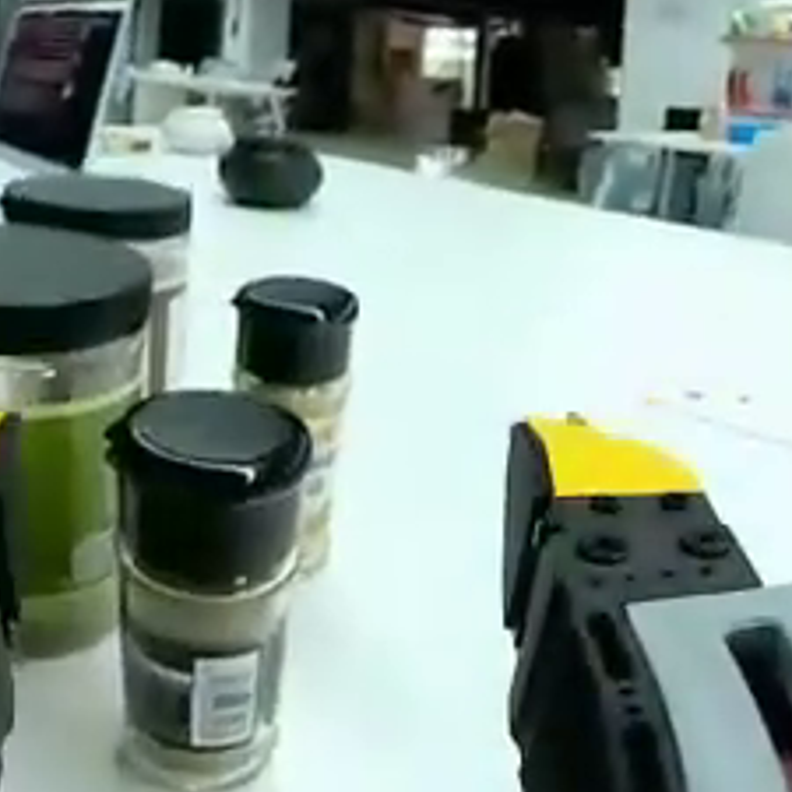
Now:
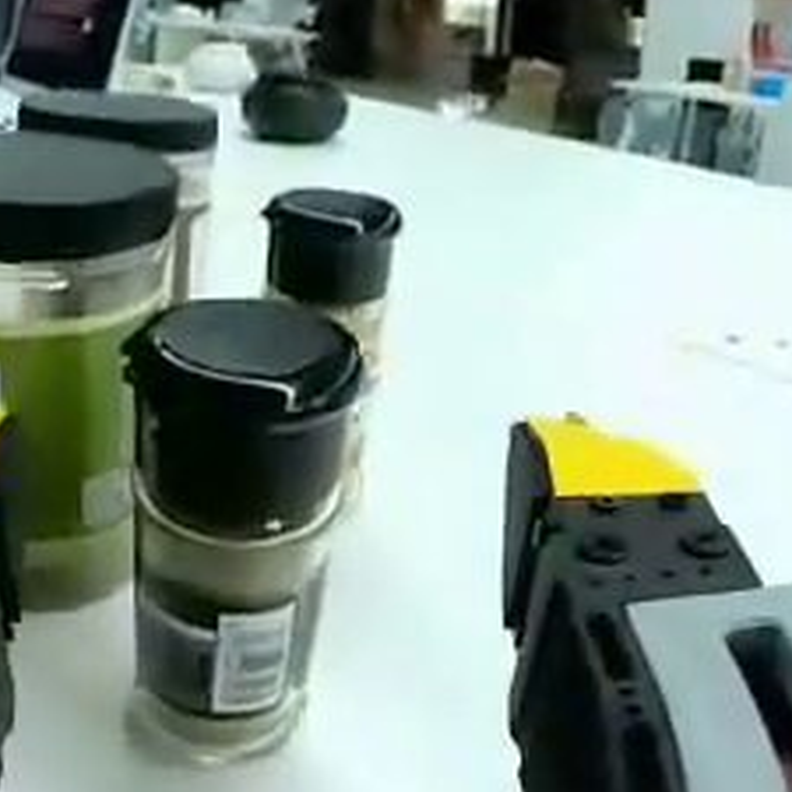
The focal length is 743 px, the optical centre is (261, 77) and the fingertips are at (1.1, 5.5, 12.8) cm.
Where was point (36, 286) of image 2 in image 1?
[26, 375]
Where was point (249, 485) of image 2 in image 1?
[216, 548]
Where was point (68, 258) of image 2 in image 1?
[54, 351]
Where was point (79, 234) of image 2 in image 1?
[61, 329]
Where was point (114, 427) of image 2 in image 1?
[99, 495]
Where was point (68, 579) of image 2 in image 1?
[58, 630]
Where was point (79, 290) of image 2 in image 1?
[65, 377]
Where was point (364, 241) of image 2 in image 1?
[324, 327]
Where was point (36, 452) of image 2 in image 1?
[29, 515]
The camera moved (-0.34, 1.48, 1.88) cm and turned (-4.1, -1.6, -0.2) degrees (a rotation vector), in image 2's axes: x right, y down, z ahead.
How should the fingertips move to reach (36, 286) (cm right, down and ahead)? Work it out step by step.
In image 1: (26, 375)
Lens distortion: too large to triangulate
Depth by eye ≈ 15.2 cm
Right of the camera ≈ -4.9 cm
Down from the camera ≈ 4.6 cm
From the fingertips = (right, down, depth) - fingertips = (-4.9, 4.6, 15.2) - (1.1, 5.5, 12.8) = (-6.0, -0.9, 2.4) cm
Between the fingers? no
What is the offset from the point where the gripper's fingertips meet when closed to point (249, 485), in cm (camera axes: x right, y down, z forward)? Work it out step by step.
In image 1: (216, 548)
Lens distortion: too large to triangulate
Depth by eye ≈ 10.8 cm
Right of the camera ≈ -0.2 cm
Down from the camera ≈ 6.7 cm
From the fingertips = (right, down, depth) - fingertips = (-0.2, 6.7, 10.8) - (1.1, 5.5, 12.8) = (-1.3, 1.2, -2.0) cm
Between the fingers? maybe
